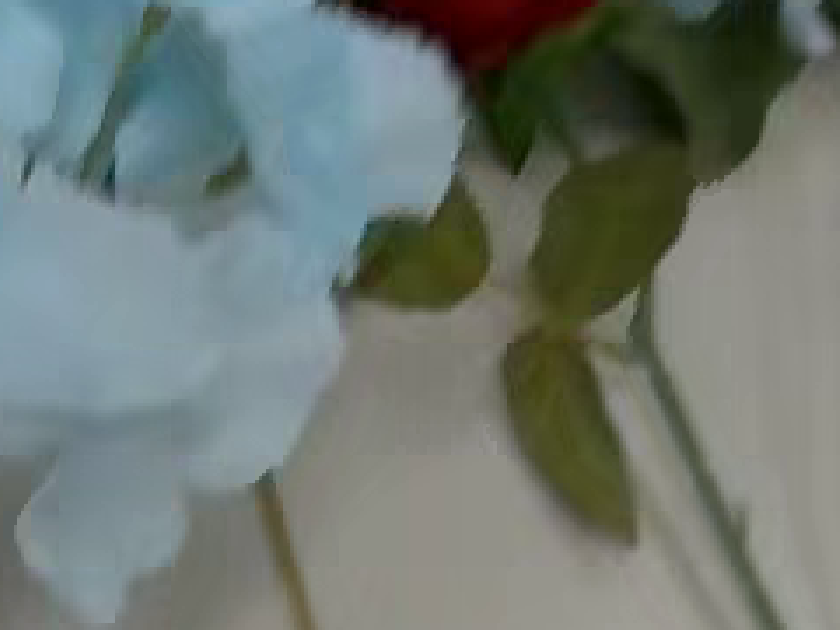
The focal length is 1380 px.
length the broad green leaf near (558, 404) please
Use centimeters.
Around 5.3 centimeters.

